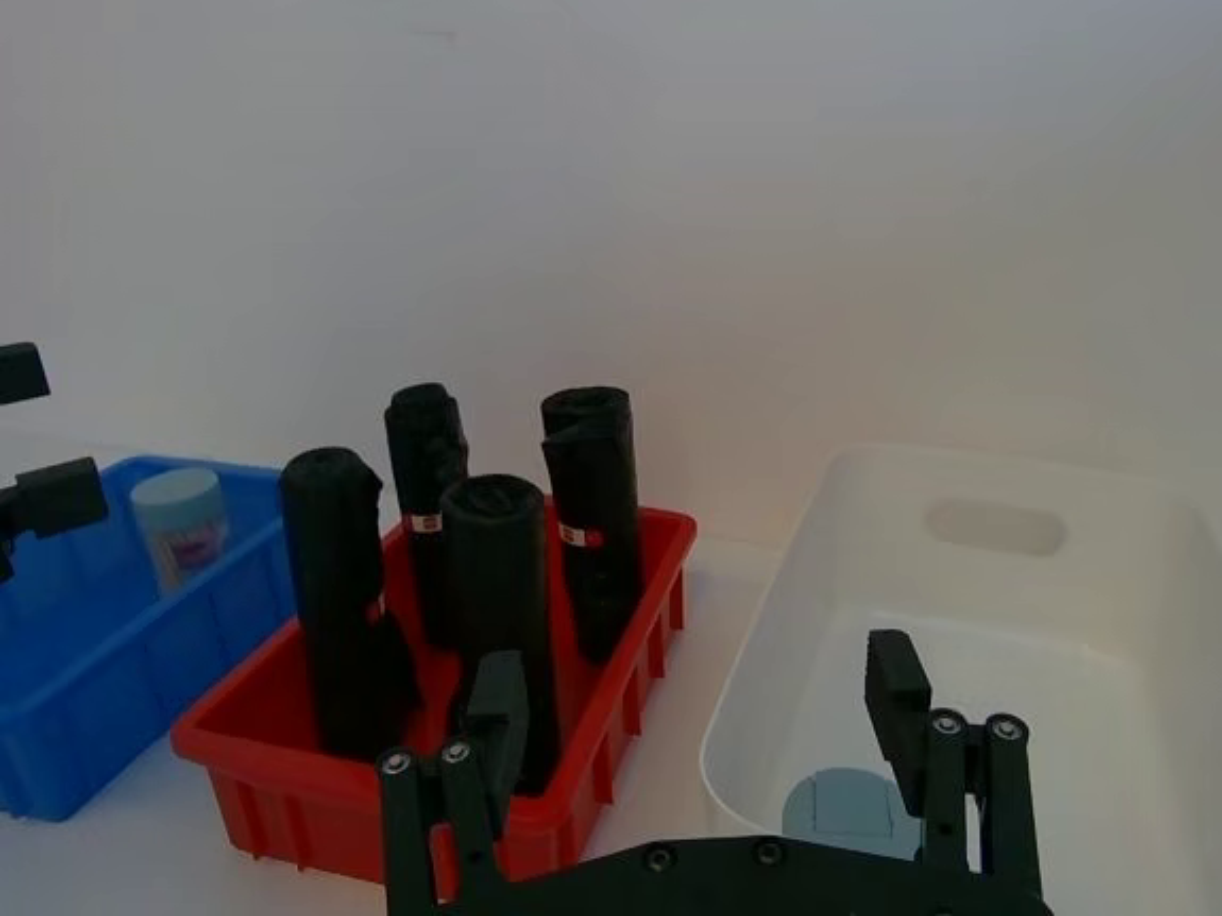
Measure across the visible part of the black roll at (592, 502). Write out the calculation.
True span ≈ 15.6 cm
Edge pixels: (584, 390), (604, 659)
Span in the image = √((604 − 584)² + (659 − 390)²) = 270 px
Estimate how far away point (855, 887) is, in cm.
10.7
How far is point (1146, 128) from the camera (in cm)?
45.4
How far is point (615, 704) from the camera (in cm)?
37.3
